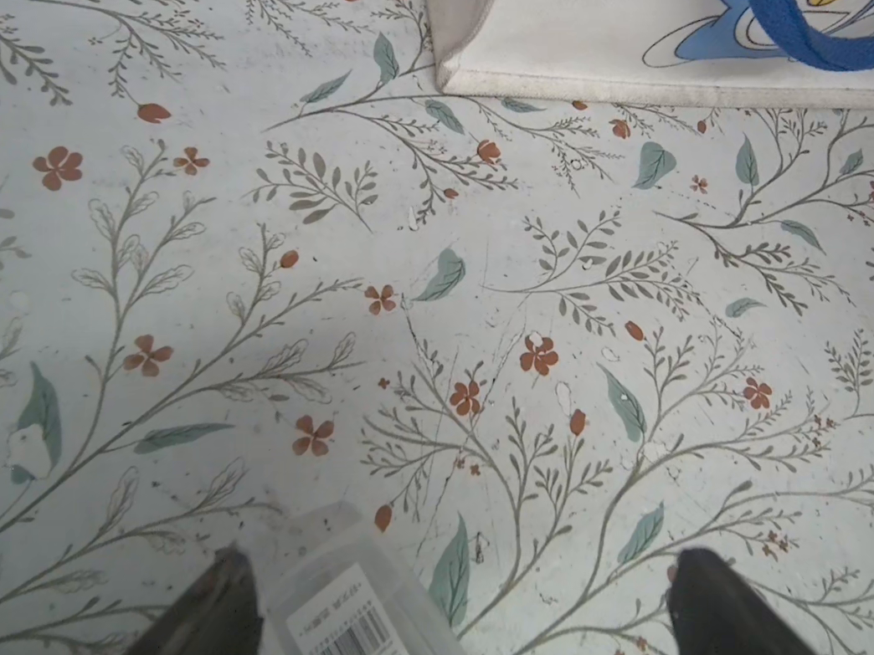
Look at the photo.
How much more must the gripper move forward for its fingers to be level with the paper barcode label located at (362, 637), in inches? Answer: Still 1.8 in.
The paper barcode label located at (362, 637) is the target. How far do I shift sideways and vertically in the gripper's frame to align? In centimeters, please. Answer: It's 3.8 cm to the left and 9.2 cm down.
